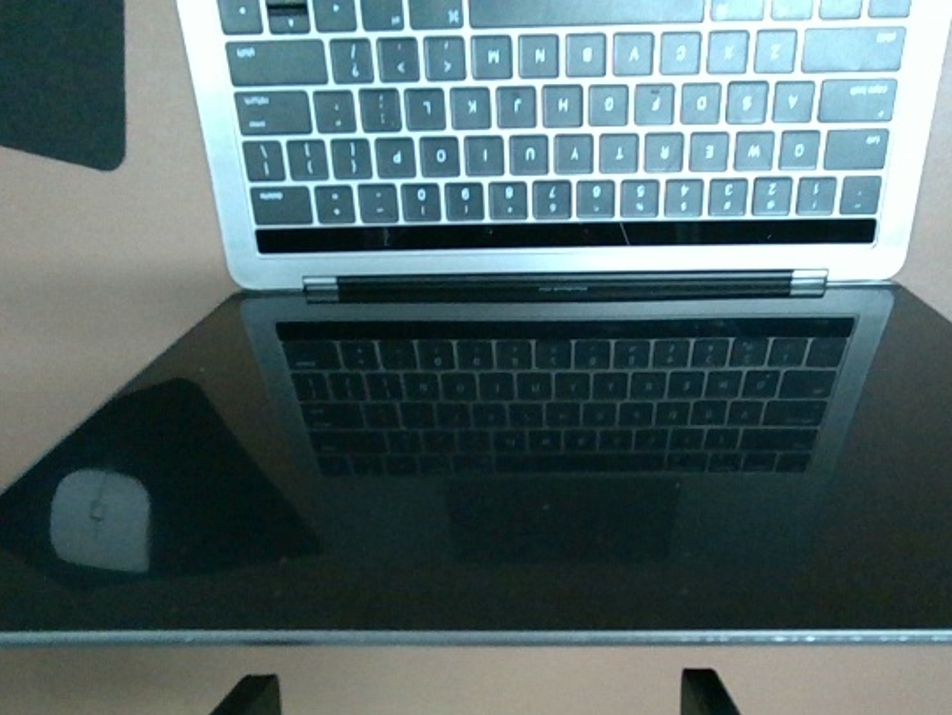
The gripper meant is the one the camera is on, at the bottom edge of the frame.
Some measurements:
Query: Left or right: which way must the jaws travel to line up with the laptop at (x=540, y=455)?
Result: right
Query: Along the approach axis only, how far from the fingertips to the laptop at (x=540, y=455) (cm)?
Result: 3.6
